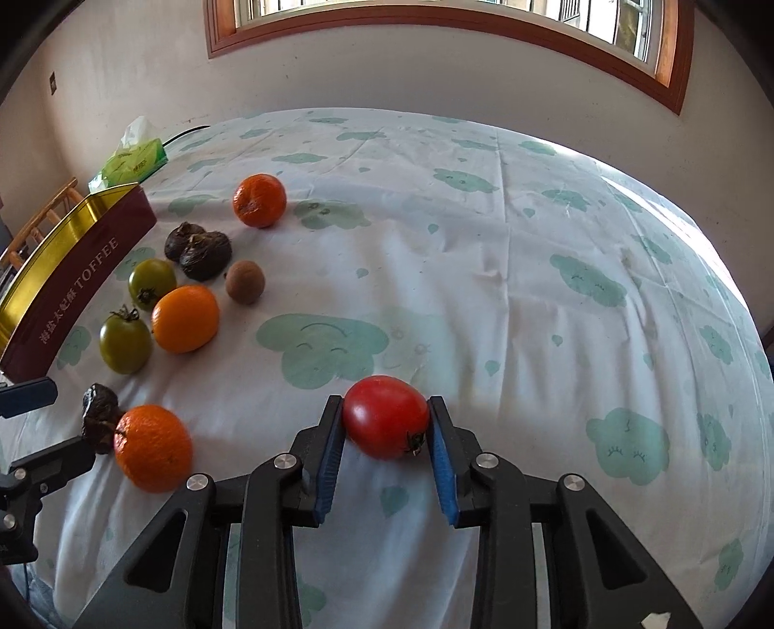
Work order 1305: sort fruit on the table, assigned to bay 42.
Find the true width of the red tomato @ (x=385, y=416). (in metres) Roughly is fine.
~0.03 metres.

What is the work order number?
The work order number is 1305.

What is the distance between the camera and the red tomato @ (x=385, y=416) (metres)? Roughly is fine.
~0.10 metres.

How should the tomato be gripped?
Gently, to avoid crushing it.

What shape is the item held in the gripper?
It is round, like a slightly flattened ball.

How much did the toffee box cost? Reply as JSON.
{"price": null, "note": "can't tell from the photo"}

